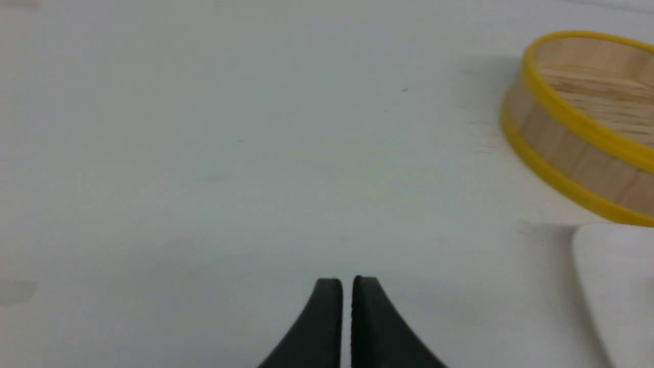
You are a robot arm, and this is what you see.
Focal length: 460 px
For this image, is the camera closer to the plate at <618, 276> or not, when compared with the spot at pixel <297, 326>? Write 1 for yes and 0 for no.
0

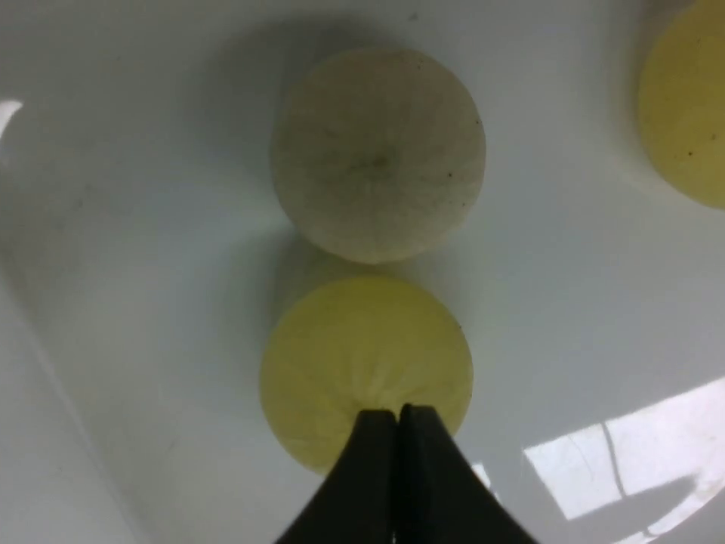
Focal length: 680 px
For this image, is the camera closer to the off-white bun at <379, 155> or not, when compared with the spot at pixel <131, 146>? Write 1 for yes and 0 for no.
1

